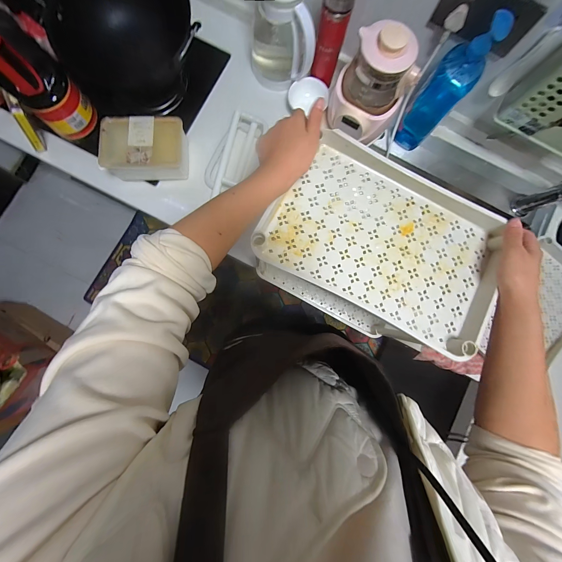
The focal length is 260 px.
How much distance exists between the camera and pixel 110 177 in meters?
0.679

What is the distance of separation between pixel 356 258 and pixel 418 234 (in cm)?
11.1

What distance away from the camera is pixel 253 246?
14.43 inches

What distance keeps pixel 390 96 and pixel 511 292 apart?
0.486m

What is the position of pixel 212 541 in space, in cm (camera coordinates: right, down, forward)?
(-3.5, 13.3, 13.5)

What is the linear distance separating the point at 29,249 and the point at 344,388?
5.979 feet

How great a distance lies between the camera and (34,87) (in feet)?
1.626

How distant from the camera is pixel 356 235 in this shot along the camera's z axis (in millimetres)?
418

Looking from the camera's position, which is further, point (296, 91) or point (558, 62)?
point (296, 91)

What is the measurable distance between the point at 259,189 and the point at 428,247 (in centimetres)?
28.7

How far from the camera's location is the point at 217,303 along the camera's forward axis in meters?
1.341

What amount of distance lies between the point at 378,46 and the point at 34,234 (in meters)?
1.753

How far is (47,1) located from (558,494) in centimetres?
108.4

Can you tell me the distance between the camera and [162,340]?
221 millimetres

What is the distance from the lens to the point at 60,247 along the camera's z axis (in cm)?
147.7

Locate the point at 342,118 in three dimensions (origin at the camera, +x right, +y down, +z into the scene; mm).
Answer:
(145, -385, 623)

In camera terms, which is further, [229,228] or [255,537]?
[229,228]

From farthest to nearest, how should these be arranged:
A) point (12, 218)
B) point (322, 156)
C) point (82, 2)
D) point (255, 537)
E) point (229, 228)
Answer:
point (12, 218), point (82, 2), point (322, 156), point (229, 228), point (255, 537)

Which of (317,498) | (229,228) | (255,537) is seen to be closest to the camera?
(255,537)

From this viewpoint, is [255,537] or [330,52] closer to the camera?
[255,537]

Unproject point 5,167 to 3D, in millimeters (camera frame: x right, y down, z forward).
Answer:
(-1289, -534, 1234)

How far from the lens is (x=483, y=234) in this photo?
42.3 cm

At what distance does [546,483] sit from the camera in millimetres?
268
